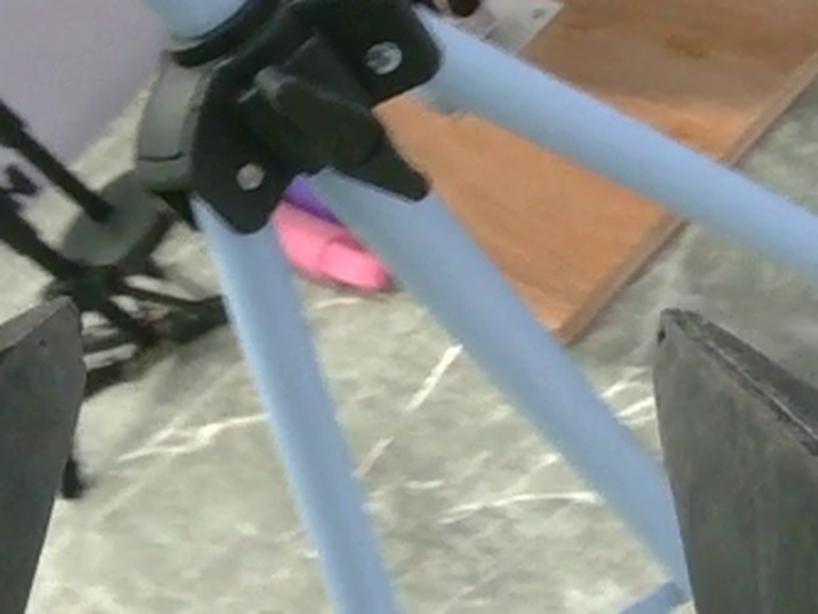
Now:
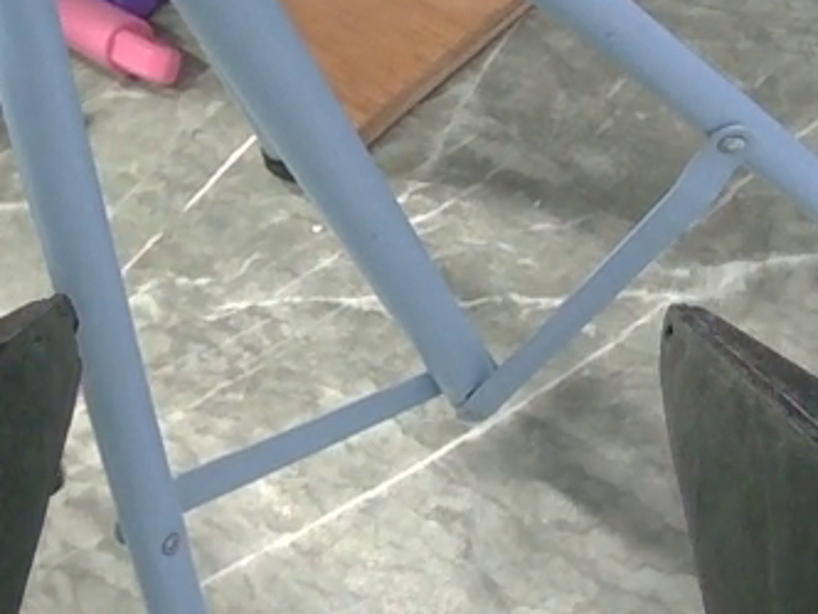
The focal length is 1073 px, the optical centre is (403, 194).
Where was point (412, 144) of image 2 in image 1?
[622, 329]
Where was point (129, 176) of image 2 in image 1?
[351, 381]
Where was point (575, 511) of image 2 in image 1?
out of view
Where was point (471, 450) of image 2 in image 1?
out of view
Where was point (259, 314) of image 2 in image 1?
[493, 514]
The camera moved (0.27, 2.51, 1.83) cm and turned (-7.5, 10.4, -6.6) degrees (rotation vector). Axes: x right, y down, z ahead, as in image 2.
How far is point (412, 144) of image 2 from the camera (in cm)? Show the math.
Match in image 1: (622, 329)
Lens distortion: small
Without the rotation = (622, 329) rotated by (7.5, -10.4, 6.6) degrees = (415, 199)
Shift in y = 199 − 144 = 55 px
Pixels from centre = 199 − 194 = 5 px
Depth = (focal length × move down − pixels from centre × move ahead) / shift = (1073 × 2.51 − 5 × 1.83) / 55 = (2693.23 − 9.15) / 55 = 2684.08 / 55 = 48.8 cm
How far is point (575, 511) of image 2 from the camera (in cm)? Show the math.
Match in image 1: out of view, so can't triangulate
Depth ≈ 35.5 cm
